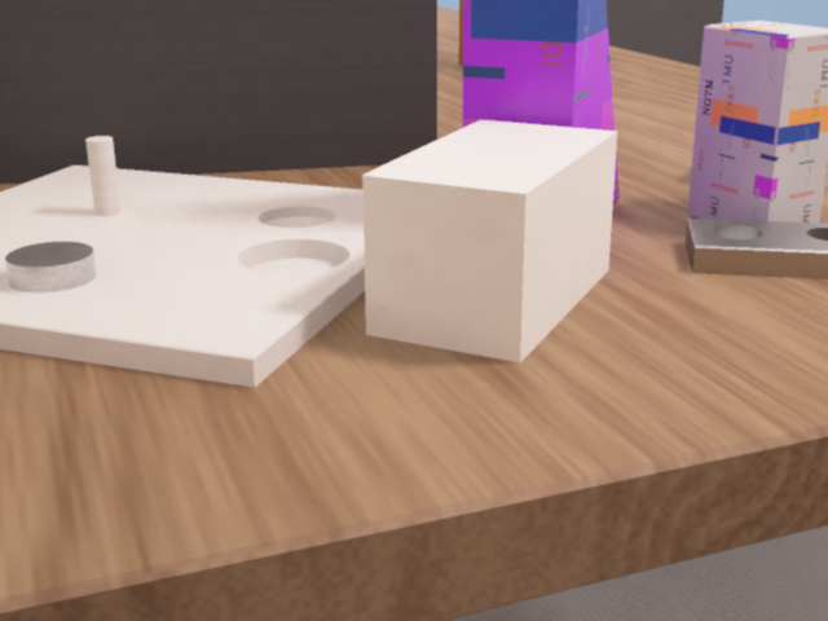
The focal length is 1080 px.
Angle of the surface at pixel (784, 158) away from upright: 0°
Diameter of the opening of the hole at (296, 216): 3 centimeters
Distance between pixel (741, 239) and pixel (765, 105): 5 centimeters
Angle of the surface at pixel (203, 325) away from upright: 90°
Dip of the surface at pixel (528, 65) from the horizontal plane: 90°
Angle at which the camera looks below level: 21°
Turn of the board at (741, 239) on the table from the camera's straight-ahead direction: 81°
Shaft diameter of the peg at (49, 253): 3 centimeters
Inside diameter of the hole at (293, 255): 4 centimeters
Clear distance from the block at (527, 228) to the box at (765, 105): 7 centimeters
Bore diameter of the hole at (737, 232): 2 centimeters
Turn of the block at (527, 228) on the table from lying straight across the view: 64°
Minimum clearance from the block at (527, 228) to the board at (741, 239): 3 centimeters
